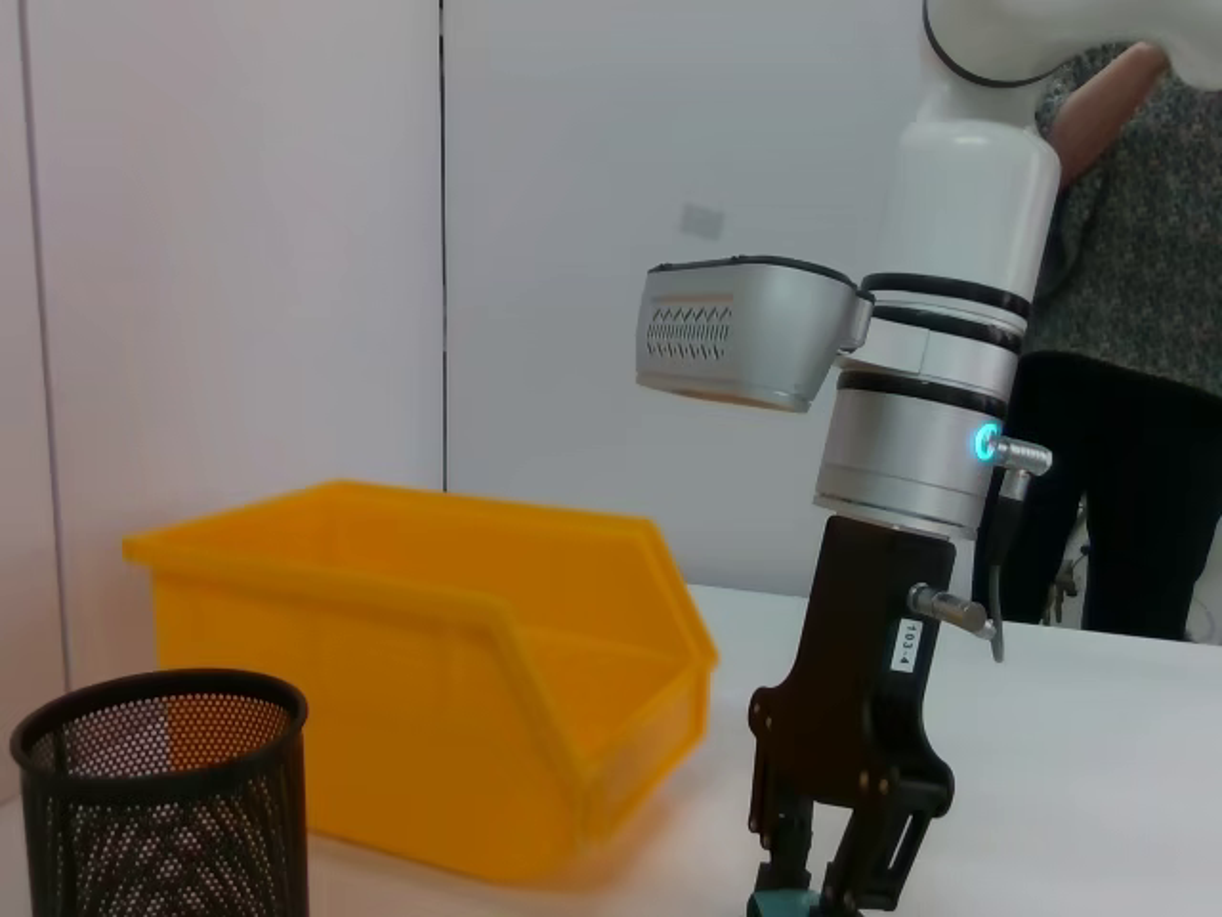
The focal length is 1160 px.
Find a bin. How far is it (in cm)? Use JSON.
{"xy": [503, 663], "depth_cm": 42.0}
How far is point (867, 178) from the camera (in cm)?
80.6
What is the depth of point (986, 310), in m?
0.341
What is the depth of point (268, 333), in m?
0.679
